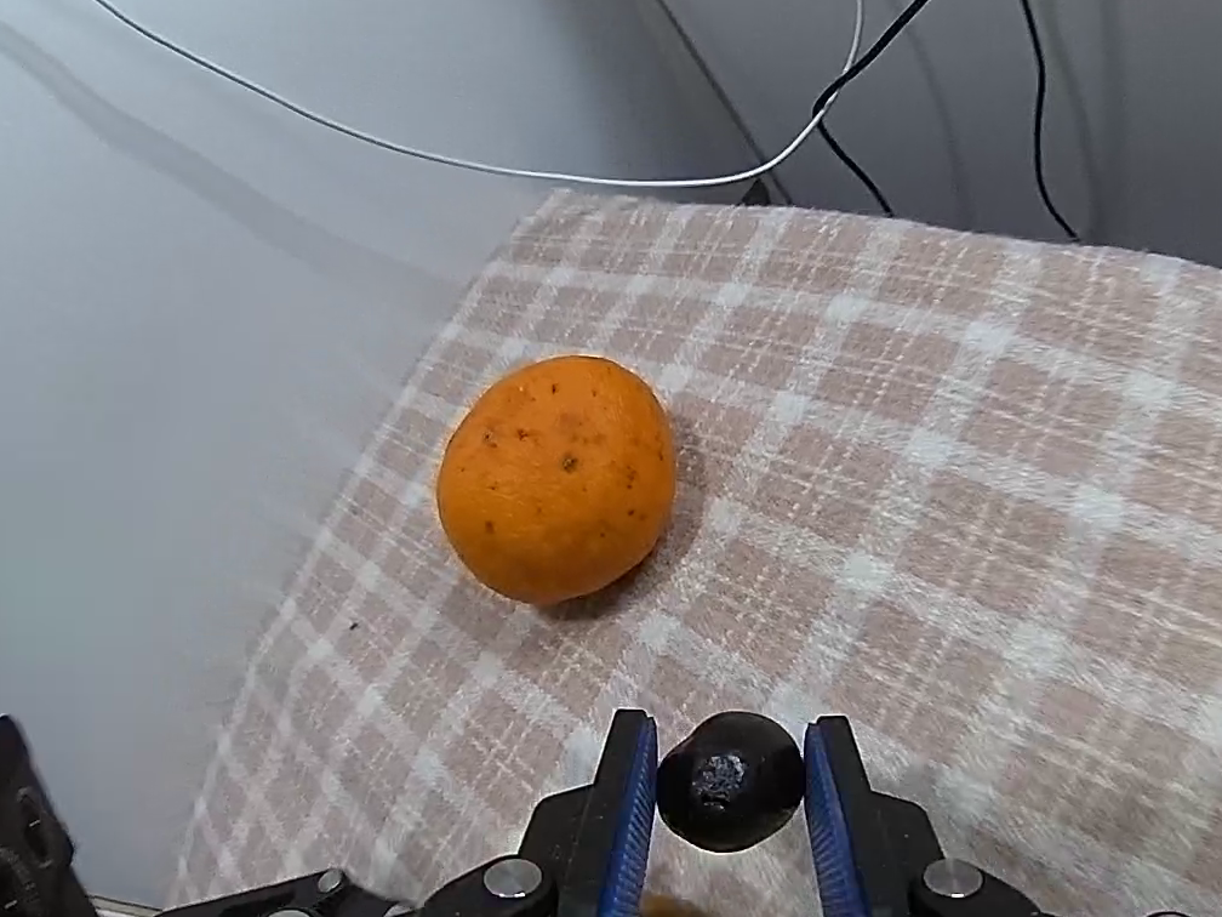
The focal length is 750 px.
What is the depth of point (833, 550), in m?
0.194
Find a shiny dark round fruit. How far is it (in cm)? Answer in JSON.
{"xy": [731, 780], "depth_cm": 11.0}
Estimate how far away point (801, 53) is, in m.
0.357
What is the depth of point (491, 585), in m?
0.207
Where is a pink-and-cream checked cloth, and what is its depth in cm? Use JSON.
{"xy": [1155, 567], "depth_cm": 15.3}
